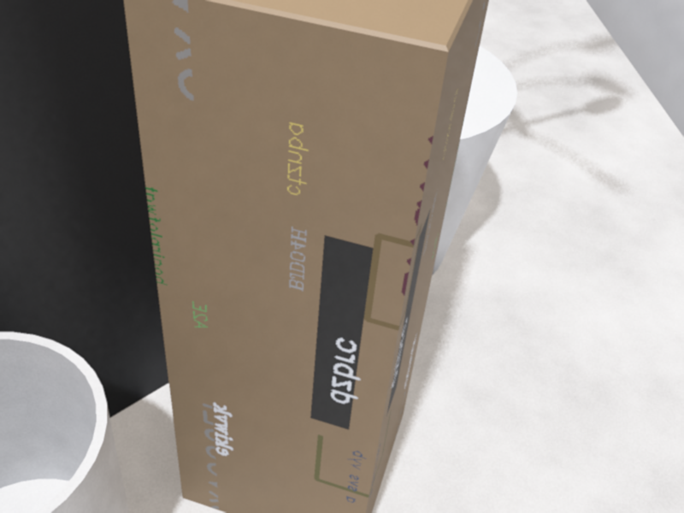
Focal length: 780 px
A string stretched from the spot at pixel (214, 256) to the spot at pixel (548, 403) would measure 20 centimetres.
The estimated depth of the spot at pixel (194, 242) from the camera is 21 centimetres.
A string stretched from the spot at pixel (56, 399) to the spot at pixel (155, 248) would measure 8 centimetres.
